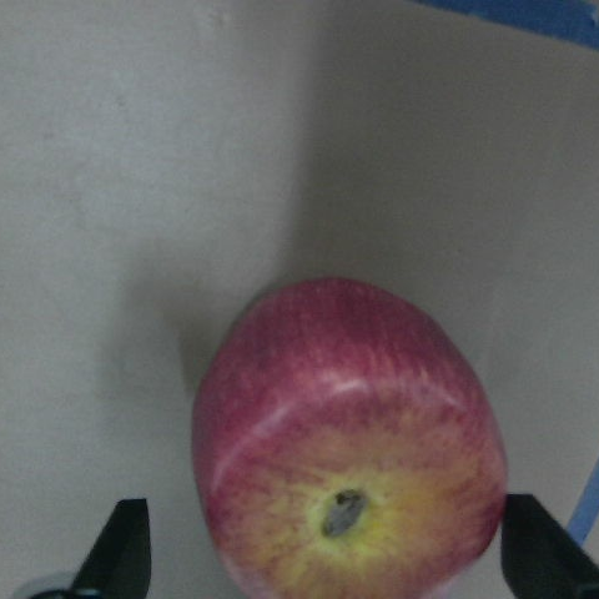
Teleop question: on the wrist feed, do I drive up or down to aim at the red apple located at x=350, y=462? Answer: up
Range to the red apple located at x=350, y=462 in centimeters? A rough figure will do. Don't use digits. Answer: eleven centimetres
